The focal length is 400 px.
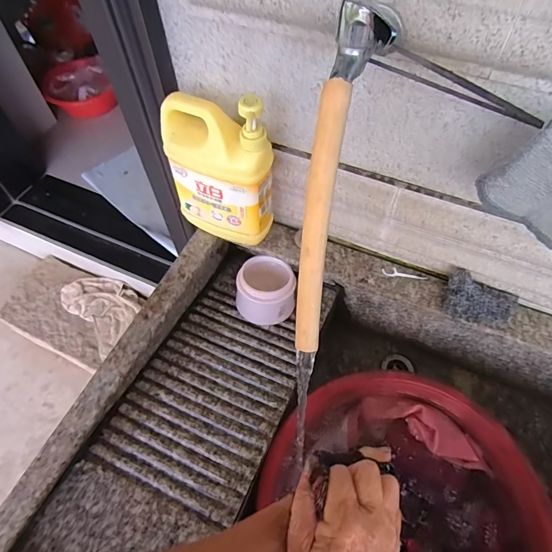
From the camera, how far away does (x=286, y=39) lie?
42.2 centimetres

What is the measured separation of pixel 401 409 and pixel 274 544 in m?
0.35

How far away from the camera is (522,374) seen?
0.68 m

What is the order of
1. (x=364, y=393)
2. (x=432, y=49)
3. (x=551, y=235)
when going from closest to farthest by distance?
(x=432, y=49) → (x=551, y=235) → (x=364, y=393)

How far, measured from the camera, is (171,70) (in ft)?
1.71

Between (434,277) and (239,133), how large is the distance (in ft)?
1.17

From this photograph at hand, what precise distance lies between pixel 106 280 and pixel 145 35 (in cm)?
101.5

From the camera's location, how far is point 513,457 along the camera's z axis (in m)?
0.55

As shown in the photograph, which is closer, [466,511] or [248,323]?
[466,511]

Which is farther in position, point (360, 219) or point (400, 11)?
point (360, 219)

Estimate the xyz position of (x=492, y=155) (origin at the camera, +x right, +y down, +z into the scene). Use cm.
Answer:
(23.3, -12.9, 42.6)

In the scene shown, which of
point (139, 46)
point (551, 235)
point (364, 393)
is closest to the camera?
point (551, 235)

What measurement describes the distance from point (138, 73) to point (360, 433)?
23.67 inches

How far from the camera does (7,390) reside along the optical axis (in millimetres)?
1293

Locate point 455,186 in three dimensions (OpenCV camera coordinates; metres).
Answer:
(0.218, -0.108, 0.480)

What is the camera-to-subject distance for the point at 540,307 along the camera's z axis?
556 millimetres

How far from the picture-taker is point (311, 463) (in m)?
0.33

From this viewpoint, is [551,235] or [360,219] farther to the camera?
[360,219]

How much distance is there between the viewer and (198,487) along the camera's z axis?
1.651 feet

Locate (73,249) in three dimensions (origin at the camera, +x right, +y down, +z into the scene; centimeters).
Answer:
(-70.1, -9.1, 137.3)

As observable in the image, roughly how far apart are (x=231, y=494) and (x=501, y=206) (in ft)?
1.49

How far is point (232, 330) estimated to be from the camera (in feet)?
2.17

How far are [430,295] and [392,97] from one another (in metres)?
0.29
